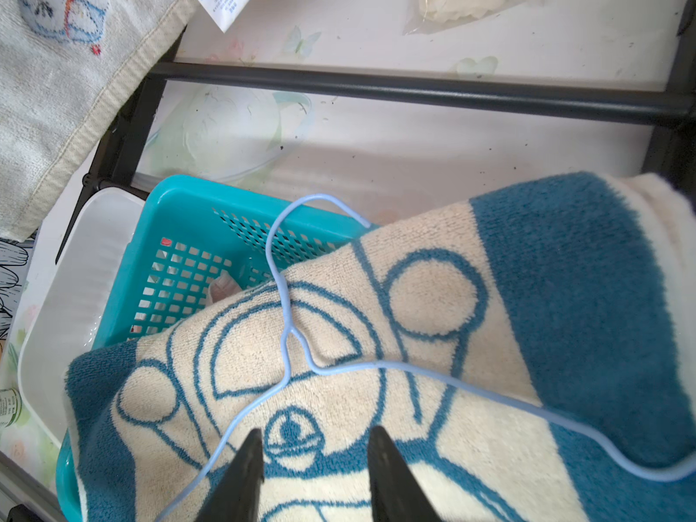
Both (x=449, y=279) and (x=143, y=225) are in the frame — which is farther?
(x=143, y=225)

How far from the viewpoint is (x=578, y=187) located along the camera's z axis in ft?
0.422

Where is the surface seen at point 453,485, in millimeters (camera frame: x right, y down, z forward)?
(51, 103, 146)

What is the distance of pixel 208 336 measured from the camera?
0.595ft

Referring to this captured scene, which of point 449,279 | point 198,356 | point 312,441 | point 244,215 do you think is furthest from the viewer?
point 244,215

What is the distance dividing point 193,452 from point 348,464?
0.114 metres

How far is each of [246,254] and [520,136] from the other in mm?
273

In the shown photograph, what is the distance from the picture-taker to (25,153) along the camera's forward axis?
19.3cm

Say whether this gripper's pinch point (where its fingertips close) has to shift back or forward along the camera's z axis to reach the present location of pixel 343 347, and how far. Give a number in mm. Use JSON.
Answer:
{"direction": "forward", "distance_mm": 73}

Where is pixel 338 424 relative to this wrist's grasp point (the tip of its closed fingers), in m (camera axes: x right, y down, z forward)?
(0.004, 0.031, 0.067)

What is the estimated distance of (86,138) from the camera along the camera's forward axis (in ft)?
0.712

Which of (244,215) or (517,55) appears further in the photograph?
(517,55)

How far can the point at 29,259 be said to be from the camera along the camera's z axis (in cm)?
45.1

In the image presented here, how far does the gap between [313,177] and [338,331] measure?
19.3cm

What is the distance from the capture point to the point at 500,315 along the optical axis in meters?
0.136

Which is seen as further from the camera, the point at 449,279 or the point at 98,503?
the point at 98,503

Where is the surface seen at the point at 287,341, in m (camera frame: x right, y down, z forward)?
(-0.037, 0.046, 0.172)

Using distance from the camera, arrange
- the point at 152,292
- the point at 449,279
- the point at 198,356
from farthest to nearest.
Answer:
1. the point at 152,292
2. the point at 198,356
3. the point at 449,279

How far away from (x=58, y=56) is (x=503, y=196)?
0.286 meters

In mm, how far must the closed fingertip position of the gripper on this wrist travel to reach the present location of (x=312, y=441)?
81

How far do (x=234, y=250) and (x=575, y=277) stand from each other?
26.8cm

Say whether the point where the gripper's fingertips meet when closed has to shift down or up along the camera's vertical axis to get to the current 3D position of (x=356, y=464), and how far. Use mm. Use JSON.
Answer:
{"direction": "down", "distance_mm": 48}

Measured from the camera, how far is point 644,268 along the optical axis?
0.376ft

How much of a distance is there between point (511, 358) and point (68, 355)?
18.36 inches

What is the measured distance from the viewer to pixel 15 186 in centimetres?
19.6

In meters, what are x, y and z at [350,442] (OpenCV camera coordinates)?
(0.001, 0.092, 0.156)

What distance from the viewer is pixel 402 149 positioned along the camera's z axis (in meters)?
0.295
